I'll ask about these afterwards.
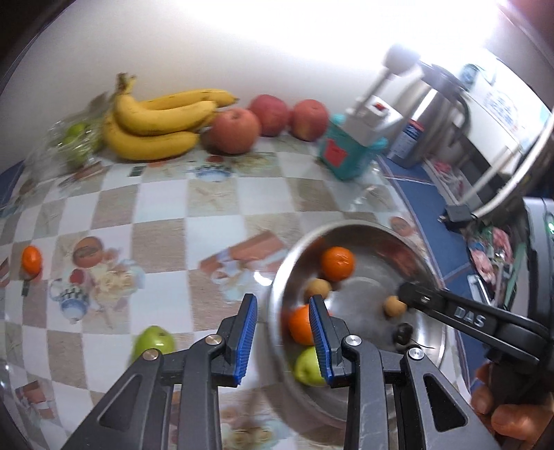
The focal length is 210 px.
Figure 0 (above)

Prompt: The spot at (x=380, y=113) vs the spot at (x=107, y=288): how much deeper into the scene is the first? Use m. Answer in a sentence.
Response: Relative to the camera, the spot at (x=380, y=113) is deeper than the spot at (x=107, y=288) by 0.037m.

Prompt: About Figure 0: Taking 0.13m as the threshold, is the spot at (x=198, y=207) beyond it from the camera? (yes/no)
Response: yes

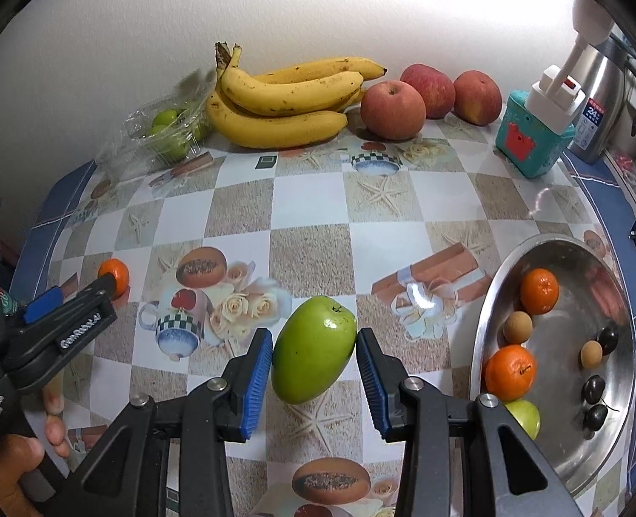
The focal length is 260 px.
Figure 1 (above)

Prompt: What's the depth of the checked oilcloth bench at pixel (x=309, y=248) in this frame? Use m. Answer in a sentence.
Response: The distance from the camera to the checked oilcloth bench at pixel (x=309, y=248) is 0.209m.

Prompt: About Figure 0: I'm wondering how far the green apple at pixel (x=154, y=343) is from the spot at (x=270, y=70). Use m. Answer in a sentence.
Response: The segment joining the spot at (x=270, y=70) and the green apple at pixel (x=154, y=343) has a length of 0.432m.

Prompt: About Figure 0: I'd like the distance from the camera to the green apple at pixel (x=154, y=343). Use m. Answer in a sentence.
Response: Relative to the camera, the green apple at pixel (x=154, y=343) sits at a depth of 0.132m.

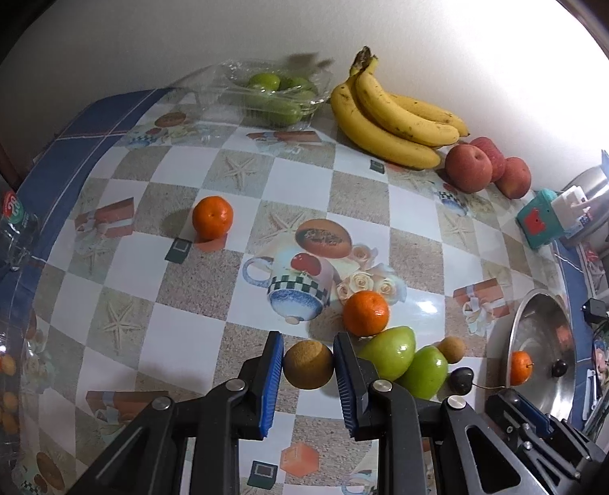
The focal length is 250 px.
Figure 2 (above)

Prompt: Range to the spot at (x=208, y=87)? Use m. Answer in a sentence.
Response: The spot at (x=208, y=87) sits 0.274m from the camera.

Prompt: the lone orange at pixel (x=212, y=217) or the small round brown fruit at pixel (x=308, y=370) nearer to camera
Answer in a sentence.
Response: Of the two, the lone orange at pixel (x=212, y=217) and the small round brown fruit at pixel (x=308, y=370), the one nearest the camera is the small round brown fruit.

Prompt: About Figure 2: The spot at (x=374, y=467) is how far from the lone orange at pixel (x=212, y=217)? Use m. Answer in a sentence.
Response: Measured point to point, the lone orange at pixel (x=212, y=217) and the spot at (x=374, y=467) are 0.248m apart.

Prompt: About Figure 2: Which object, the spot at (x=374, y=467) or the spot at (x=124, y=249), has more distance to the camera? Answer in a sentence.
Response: Of the spot at (x=374, y=467) and the spot at (x=124, y=249), the more remote from the camera is the spot at (x=124, y=249).

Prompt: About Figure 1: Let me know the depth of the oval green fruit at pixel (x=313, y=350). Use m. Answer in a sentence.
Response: The range from the camera to the oval green fruit at pixel (x=313, y=350) is 0.108m.

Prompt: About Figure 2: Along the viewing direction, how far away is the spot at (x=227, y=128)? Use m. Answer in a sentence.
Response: Measured from the camera, the spot at (x=227, y=128) is 0.292m away.

